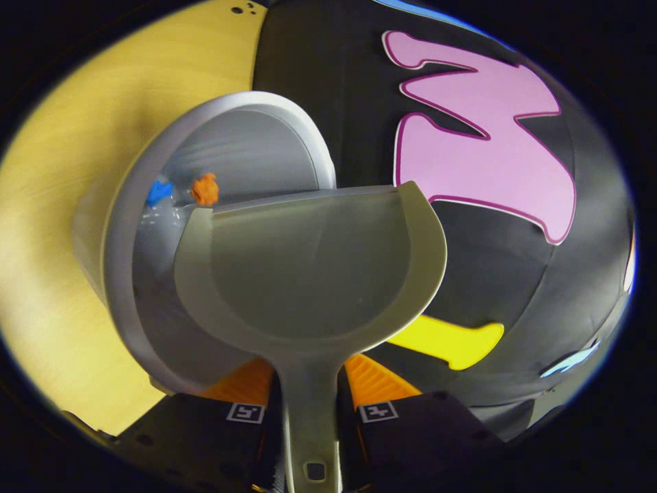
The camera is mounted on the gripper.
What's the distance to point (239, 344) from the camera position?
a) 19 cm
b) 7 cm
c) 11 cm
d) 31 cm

c

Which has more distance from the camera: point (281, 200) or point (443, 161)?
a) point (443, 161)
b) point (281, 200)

a

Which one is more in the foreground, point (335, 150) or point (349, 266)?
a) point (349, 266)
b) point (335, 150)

a

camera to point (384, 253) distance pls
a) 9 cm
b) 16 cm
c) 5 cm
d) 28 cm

b

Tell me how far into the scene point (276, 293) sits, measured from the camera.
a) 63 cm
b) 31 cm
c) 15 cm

c

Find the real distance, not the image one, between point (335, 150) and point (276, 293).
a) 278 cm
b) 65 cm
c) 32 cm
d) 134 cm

c

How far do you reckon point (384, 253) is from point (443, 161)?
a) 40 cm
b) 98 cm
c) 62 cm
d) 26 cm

d

